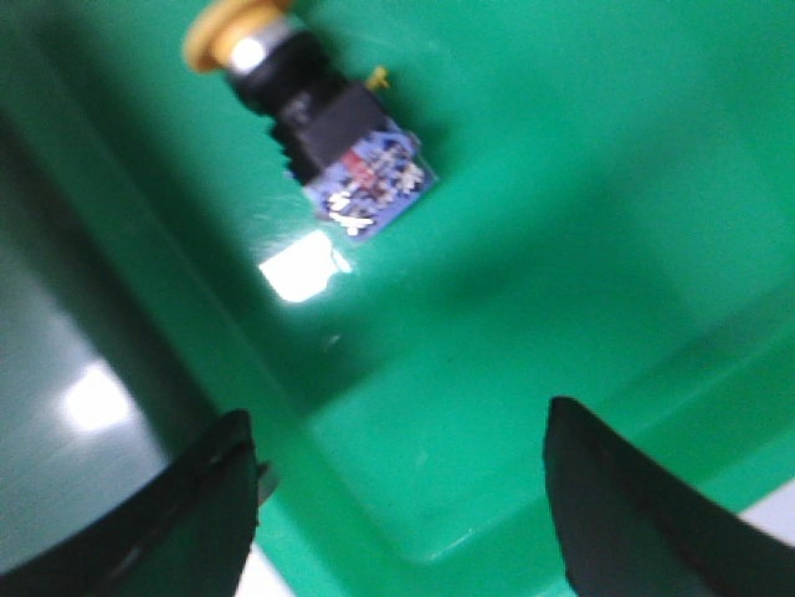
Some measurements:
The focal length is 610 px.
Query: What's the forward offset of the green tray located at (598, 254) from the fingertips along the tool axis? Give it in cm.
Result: 10.7 cm.
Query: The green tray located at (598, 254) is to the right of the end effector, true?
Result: Yep.
